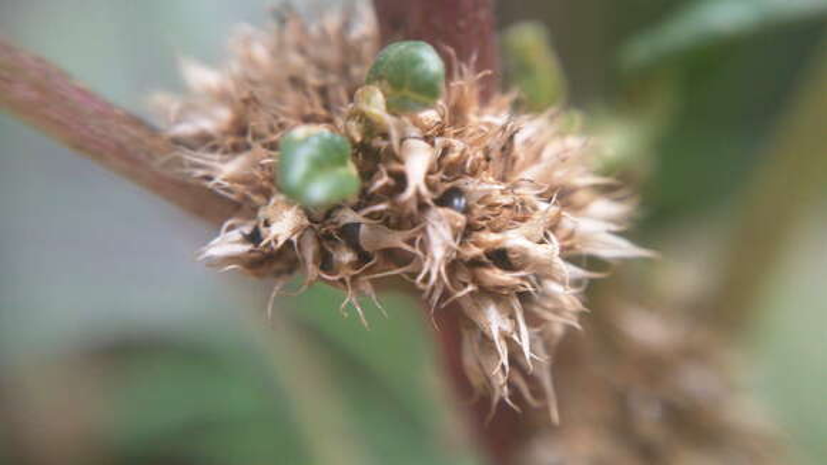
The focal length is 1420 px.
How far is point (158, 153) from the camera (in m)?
0.056
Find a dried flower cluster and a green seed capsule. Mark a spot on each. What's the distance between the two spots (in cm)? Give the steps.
Dried flower cluster: pixel (411, 197), depth: about 5.2 cm
Green seed capsule: pixel (317, 167), depth: about 4.9 cm
Offset in the image plane: about 0.3 cm
Depth offset = 5.2 - 4.9 = 0.3 cm
Distance = sqrt(offset in the image plane^2 + depth offset^2) = sqrt(0.3^2 + 0.3^2) = 0.4 cm
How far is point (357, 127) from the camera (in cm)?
5.3
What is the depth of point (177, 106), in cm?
6.1
